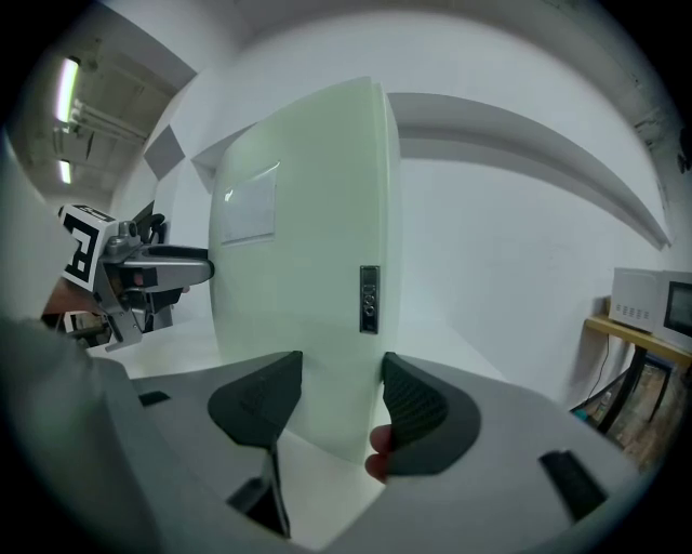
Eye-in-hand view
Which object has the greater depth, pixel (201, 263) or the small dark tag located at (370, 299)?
pixel (201, 263)

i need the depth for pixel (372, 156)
about 7.5 centimeters

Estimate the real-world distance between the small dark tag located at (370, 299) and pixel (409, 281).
about 46.9 centimeters

